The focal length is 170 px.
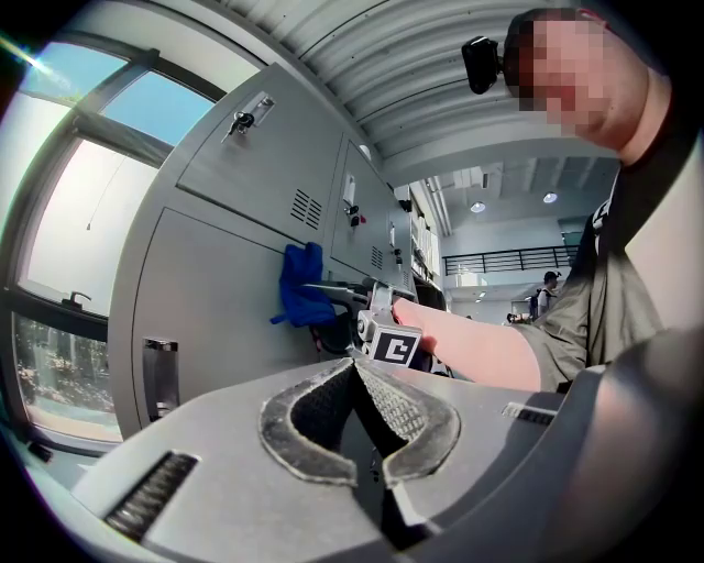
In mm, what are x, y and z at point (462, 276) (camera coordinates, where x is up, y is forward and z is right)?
(130, 5155, 3837)

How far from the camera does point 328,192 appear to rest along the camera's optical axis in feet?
1.17

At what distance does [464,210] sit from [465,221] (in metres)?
0.40

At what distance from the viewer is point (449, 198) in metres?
4.44

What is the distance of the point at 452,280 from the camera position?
530.9cm

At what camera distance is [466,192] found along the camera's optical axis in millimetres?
4080

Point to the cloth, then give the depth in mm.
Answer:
[298,287], 244 mm

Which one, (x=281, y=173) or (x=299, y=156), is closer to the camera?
(x=281, y=173)

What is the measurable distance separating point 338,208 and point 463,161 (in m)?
1.54

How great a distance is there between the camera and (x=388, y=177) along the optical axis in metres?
1.49

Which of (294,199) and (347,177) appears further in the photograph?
(347,177)

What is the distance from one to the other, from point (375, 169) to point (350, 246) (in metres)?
0.40

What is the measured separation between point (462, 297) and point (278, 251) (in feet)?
22.18

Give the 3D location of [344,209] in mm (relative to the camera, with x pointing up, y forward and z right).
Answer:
(181, 405, -18)

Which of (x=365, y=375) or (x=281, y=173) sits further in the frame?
(x=281, y=173)

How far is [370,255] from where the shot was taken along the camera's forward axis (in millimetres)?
491

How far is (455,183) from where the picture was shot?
3868mm

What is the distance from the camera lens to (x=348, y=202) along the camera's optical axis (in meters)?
0.42
